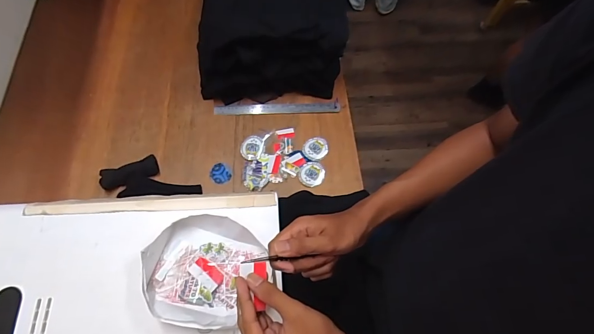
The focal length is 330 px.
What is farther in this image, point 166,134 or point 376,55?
point 376,55

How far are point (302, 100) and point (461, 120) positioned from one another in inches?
51.70

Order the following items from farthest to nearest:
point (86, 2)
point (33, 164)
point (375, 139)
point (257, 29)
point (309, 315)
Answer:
1. point (375, 139)
2. point (86, 2)
3. point (33, 164)
4. point (257, 29)
5. point (309, 315)

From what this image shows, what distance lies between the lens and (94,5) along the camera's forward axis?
1.009 meters

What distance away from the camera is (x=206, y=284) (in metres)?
0.520

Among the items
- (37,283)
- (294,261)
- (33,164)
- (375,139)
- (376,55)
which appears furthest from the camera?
(376,55)

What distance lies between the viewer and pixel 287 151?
830 mm

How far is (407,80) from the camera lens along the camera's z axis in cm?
194.5

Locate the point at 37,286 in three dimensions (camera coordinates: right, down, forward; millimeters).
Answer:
(-408, 187, 523)

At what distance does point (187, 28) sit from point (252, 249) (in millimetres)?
759

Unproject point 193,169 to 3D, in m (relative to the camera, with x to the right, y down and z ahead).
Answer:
(-0.250, 0.006, 0.802)

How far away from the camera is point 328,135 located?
85.8 centimetres

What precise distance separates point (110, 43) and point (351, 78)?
1268mm

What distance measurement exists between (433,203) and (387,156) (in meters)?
1.316

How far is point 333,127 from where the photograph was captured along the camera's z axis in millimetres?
867

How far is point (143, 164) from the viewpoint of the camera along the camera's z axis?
0.775 metres

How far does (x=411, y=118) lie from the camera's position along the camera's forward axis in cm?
183.5

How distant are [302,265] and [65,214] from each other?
0.436 metres

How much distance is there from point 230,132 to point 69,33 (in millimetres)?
598

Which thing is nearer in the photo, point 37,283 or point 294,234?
point 294,234

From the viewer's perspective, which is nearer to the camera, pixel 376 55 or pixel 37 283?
pixel 37 283

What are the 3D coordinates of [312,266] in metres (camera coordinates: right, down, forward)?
(0.020, 0.123, 0.414)

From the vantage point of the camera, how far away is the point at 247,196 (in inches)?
23.90
